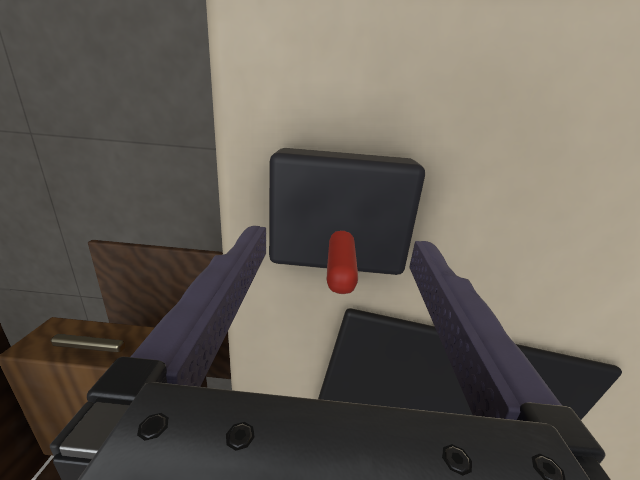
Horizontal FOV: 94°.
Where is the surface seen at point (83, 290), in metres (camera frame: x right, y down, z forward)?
(-0.914, 0.195, 1.162)

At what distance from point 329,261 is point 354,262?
0.012 m

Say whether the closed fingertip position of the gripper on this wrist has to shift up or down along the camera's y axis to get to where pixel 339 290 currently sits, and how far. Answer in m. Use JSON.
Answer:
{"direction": "down", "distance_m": 0.018}

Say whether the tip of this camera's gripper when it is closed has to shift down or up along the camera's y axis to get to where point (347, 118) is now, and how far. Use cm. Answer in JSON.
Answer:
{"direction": "up", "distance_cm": 8.8}

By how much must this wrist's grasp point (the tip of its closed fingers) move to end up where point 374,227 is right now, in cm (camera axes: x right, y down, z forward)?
(2.6, -1.2, 3.4)

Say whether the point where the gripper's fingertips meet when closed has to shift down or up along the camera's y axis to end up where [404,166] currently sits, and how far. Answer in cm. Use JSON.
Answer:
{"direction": "up", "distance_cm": 5.0}

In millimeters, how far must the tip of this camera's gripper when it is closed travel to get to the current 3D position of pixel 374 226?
44

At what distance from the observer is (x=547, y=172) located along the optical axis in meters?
0.214

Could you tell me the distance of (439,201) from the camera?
0.227m

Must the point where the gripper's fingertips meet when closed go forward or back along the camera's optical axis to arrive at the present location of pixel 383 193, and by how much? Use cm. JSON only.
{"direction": "forward", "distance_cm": 2.4}

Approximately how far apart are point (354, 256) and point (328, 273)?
19mm

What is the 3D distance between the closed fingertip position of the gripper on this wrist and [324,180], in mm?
48

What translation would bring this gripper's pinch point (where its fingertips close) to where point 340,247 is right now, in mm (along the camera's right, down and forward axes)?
(0, 0, -21)

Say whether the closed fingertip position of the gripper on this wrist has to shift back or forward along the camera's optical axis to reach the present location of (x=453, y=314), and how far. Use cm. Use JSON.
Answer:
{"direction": "back", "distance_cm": 6.0}

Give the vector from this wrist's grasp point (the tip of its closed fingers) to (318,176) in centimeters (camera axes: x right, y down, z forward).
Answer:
(-1.1, -4.4, 2.2)

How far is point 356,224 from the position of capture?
20.2cm

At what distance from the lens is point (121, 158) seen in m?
0.941

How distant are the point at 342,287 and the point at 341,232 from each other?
43 millimetres

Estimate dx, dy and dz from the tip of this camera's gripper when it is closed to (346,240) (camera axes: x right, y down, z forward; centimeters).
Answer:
(0.3, -0.4, -1.3)

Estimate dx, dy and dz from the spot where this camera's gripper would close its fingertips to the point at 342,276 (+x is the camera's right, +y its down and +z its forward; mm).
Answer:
(-1, 11, -41)
